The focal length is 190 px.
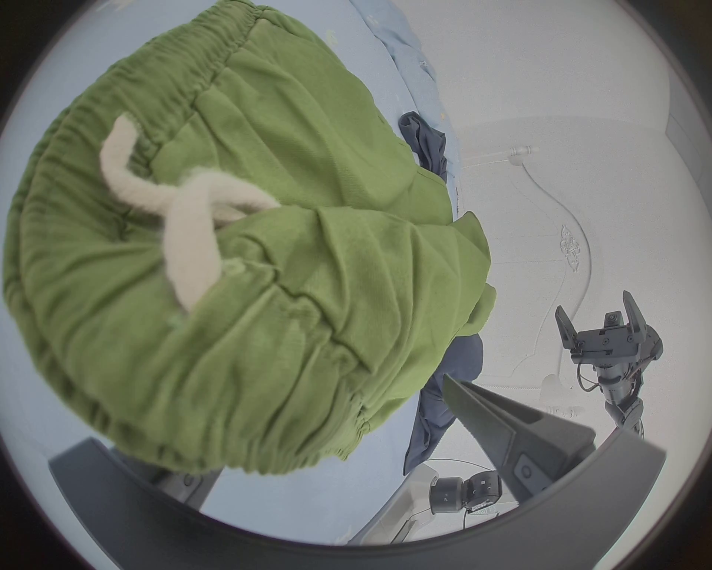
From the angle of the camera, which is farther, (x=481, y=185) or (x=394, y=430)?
(x=481, y=185)

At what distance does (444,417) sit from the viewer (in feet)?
0.899

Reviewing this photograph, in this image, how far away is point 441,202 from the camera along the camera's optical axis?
0.307 m

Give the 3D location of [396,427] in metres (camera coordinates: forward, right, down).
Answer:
(0.203, 0.051, 0.176)

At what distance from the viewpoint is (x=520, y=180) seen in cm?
77.2

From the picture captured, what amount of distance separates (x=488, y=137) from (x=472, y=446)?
1.858 metres

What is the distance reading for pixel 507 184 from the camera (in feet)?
2.674

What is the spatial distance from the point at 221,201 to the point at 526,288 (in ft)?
3.239

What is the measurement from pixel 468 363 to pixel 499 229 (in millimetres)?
861

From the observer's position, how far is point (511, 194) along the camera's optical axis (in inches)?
31.20

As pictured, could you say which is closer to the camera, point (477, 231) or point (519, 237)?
point (477, 231)

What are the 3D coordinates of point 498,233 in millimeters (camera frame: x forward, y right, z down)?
(795, 699, -252)

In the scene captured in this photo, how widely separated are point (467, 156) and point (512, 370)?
4.187 feet

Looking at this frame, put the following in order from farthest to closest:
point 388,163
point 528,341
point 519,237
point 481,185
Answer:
point 481,185 > point 519,237 > point 528,341 > point 388,163

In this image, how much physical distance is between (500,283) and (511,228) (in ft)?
0.964

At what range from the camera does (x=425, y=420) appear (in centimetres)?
28.1

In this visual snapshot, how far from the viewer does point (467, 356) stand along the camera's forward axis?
256 mm

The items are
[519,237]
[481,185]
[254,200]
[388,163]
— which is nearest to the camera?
[254,200]

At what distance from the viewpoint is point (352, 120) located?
137 millimetres

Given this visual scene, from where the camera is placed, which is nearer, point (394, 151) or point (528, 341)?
point (394, 151)

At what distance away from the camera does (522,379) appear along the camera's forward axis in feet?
1.870

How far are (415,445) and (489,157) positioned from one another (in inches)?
57.24

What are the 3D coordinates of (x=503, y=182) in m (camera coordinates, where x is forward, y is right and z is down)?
(0.834, 0.822, -0.577)
